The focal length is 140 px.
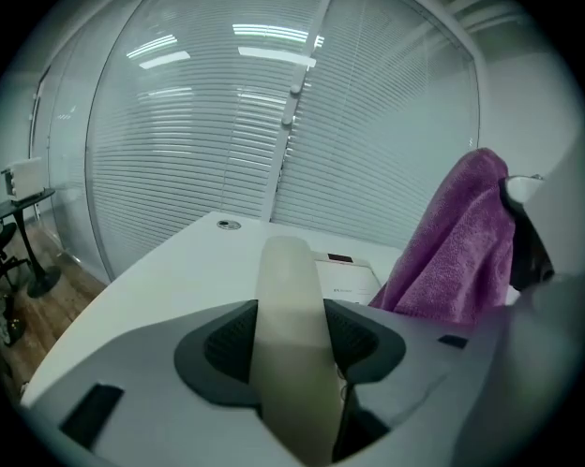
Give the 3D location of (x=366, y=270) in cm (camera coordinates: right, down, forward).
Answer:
(10.6, 5.5, 18.9)

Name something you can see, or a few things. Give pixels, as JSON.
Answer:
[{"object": "cream handset", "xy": [291, 274]}, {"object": "purple cloth", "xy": [457, 245]}]

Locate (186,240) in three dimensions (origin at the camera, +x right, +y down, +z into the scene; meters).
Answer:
(-0.228, 0.015, 0.262)

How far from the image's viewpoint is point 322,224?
1.750 ft

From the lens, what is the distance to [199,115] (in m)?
0.334

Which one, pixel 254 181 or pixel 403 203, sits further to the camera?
pixel 403 203

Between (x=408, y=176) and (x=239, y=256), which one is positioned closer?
(x=239, y=256)

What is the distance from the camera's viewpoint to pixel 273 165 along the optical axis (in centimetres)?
40.9

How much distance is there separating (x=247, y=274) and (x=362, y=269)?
0.181 meters

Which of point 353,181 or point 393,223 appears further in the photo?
point 393,223

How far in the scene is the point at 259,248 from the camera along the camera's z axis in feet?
1.022

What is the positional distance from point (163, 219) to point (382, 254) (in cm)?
88.6

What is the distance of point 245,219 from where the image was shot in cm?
44.8

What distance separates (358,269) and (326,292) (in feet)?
0.218

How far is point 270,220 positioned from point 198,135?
391 mm

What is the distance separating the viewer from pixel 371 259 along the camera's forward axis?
1.382ft

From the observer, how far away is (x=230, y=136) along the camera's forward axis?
1.240ft

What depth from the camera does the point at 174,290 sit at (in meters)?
0.151
